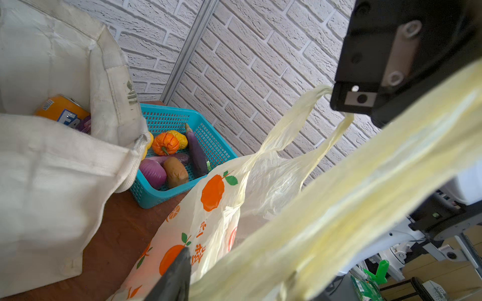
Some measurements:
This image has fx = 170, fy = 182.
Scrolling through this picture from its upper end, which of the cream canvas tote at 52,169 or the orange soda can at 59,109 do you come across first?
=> The orange soda can
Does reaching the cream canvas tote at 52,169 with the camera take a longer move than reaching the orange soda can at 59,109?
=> No
